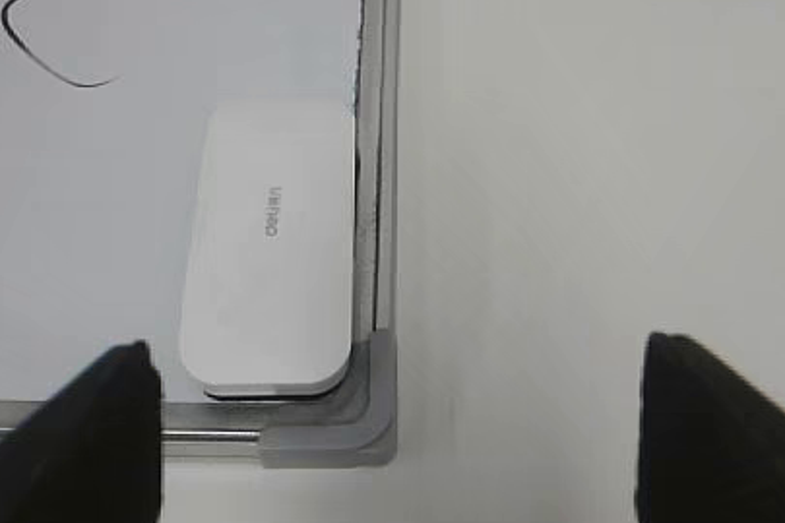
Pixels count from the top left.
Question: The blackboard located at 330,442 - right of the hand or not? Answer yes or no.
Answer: No.

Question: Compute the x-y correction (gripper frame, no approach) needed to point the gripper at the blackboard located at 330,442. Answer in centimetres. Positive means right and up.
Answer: -2.2, -14.4

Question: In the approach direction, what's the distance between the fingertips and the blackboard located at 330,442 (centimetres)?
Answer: 17.5

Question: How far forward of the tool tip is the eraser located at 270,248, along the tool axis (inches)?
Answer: 9.4

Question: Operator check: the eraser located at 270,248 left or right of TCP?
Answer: left

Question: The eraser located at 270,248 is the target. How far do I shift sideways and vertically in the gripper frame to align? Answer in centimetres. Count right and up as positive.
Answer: -4.7, -9.9

